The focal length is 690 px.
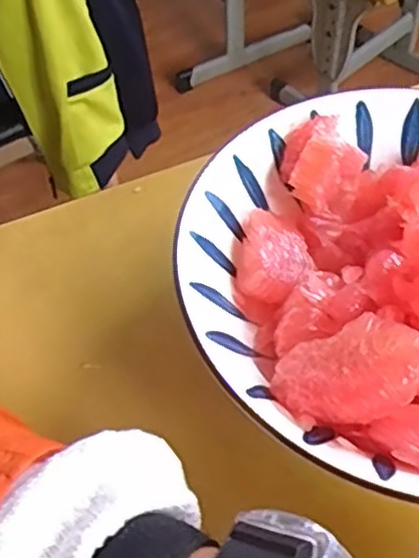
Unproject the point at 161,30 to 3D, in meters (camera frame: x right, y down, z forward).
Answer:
(-0.119, -0.608, 1.663)

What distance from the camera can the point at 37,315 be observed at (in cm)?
33.9

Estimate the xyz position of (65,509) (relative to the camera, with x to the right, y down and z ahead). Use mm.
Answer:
(-41, 66, 205)

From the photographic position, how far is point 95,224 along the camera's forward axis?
374 mm

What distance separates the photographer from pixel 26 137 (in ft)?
3.25

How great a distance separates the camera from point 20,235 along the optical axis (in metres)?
0.37

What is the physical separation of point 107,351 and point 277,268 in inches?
3.61

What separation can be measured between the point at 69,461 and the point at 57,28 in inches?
29.52

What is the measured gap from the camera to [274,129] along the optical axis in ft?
1.08

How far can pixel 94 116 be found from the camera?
38.00 inches

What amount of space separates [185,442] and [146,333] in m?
0.06

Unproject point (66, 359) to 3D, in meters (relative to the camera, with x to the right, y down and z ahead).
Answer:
(-0.066, 0.037, 0.324)

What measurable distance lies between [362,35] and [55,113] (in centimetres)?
84.8

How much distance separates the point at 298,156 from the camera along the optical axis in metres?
0.32

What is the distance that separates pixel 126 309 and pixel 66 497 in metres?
0.14

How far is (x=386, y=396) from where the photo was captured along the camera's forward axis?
23.5cm

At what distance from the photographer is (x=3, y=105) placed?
0.92m
